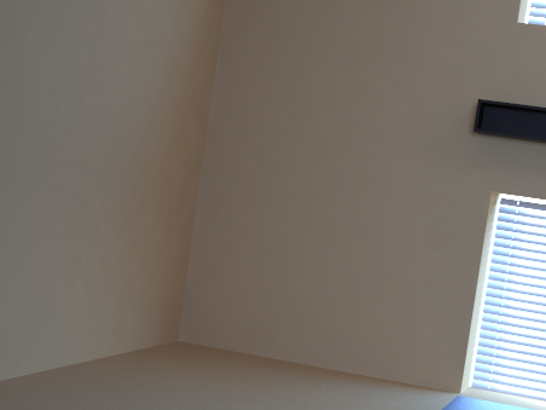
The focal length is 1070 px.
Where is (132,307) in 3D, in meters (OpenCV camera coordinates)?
(-0.90, 0.67, 7.10)

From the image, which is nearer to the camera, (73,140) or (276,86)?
(73,140)

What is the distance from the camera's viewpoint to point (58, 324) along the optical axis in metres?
6.26

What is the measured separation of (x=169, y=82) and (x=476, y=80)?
80.1 inches

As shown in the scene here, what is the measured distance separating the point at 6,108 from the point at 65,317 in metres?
1.38

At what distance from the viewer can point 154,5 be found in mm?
6807

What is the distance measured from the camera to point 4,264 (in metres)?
5.68

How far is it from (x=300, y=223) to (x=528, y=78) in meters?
1.87

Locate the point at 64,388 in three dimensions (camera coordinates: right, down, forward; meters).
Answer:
(-1.09, 0.97, 5.77)

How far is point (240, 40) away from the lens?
7765 millimetres

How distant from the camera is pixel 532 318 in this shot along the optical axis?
7355mm

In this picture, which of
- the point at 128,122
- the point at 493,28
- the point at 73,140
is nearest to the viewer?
the point at 73,140

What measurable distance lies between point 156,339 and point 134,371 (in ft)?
3.39

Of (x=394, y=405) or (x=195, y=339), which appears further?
(x=195, y=339)

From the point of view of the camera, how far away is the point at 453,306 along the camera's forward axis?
720 cm

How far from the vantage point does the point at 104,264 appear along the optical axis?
667 cm

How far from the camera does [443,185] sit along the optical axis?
23.8 feet

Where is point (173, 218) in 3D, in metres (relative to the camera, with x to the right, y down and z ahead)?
(-0.67, 0.09, 7.49)

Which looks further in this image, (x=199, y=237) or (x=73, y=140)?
(x=199, y=237)

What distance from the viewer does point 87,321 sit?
6567mm

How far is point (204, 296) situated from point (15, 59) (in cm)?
277

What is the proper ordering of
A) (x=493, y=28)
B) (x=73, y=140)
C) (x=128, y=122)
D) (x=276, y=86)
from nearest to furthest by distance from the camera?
1. (x=73, y=140)
2. (x=128, y=122)
3. (x=493, y=28)
4. (x=276, y=86)

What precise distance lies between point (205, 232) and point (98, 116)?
5.56ft
